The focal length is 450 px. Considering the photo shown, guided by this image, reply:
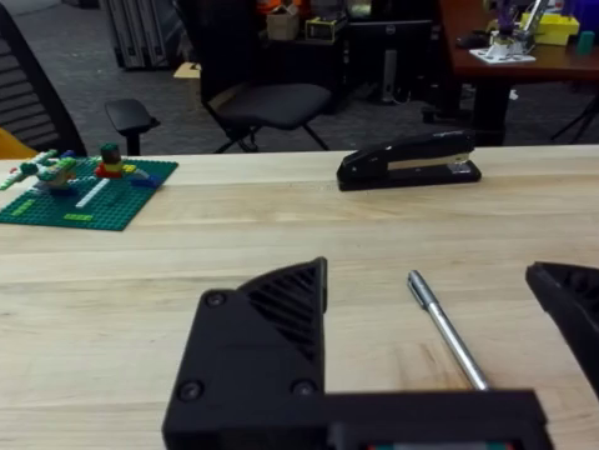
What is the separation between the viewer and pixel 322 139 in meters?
2.750

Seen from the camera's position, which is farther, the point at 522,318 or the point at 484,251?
the point at 484,251

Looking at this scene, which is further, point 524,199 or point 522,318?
point 524,199

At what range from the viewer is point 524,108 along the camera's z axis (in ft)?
9.738

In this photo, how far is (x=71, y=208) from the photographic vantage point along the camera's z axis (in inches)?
22.33

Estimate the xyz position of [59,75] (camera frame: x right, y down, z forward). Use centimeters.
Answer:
(-198.9, -123.9, 394.6)

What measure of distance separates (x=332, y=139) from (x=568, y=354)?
8.114 feet

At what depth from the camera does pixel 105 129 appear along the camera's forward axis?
9.827 feet

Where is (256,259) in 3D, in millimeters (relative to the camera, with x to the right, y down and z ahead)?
(-44, 35, 472)

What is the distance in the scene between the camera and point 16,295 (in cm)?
45.0

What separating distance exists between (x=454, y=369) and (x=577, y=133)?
9.024 ft

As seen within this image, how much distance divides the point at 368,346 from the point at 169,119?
2978 mm

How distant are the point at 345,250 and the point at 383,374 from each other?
0.511 ft

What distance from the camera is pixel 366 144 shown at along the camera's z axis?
268.0 cm

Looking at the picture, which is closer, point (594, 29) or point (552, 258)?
point (552, 258)

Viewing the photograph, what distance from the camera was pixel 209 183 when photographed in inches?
23.95

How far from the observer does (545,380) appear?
13.10 inches
